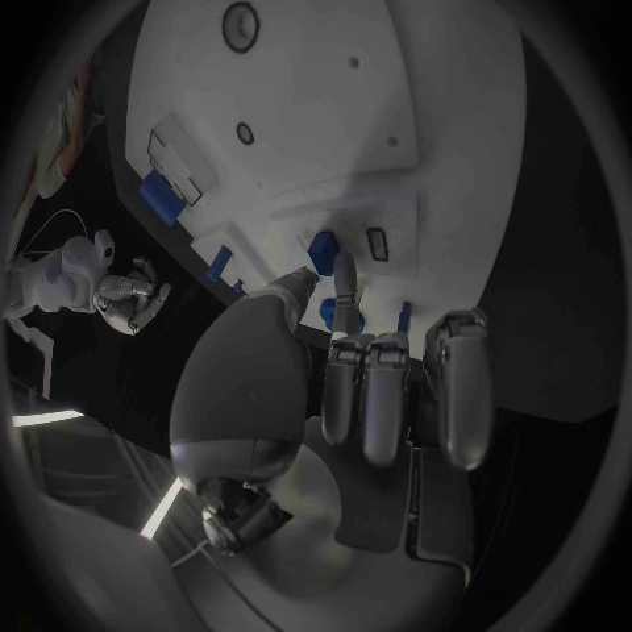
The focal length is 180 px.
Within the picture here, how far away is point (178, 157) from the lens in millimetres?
94

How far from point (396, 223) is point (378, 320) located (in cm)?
12.7

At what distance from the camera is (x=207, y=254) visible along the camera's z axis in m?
0.246

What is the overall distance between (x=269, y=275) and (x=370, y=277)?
0.454 feet

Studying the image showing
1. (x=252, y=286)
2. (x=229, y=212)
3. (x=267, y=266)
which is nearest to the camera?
(x=229, y=212)

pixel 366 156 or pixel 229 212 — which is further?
pixel 229 212

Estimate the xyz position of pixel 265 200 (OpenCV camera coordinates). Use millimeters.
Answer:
(-43, -76, 130)

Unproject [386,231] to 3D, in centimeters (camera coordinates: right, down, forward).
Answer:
(4.0, -4.1, 9.7)

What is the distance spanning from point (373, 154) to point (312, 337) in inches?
14.34

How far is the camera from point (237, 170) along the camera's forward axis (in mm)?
114

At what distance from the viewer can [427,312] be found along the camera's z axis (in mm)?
149

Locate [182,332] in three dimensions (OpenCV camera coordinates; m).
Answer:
(-0.845, 0.073, 0.921)

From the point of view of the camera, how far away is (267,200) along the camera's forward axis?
0.428 ft

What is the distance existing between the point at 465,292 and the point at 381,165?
0.099 metres

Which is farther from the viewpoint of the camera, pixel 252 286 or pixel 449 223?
pixel 252 286

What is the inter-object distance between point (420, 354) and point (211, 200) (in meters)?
0.299

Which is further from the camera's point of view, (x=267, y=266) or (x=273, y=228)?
(x=267, y=266)

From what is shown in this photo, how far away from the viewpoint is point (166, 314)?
2.736ft

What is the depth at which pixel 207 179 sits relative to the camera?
0.119 meters

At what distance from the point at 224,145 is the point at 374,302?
0.170m

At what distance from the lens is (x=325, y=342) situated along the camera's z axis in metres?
0.399

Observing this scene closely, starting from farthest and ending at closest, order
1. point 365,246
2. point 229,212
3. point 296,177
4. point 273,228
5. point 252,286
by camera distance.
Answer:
point 252,286 → point 229,212 → point 273,228 → point 365,246 → point 296,177

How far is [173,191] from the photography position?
0.151m
